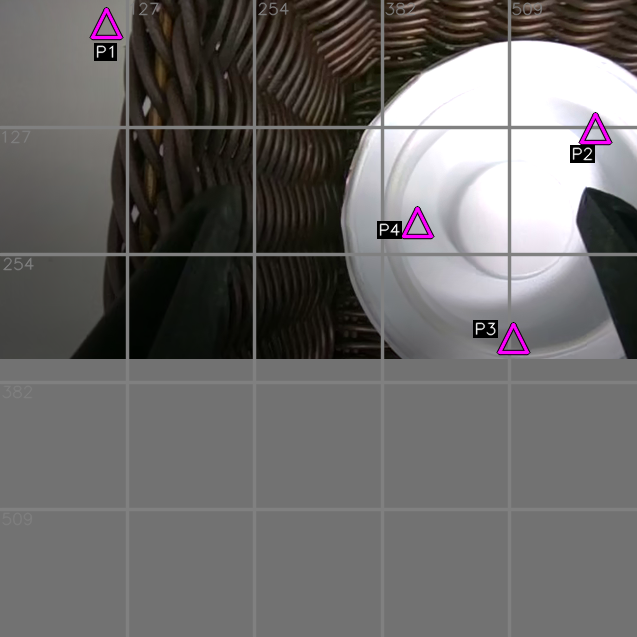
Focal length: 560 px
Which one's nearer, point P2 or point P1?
point P2
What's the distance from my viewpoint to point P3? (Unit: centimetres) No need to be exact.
around 17 centimetres
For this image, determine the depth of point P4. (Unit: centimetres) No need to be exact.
around 18 centimetres
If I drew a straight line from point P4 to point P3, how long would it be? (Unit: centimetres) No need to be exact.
around 5 centimetres
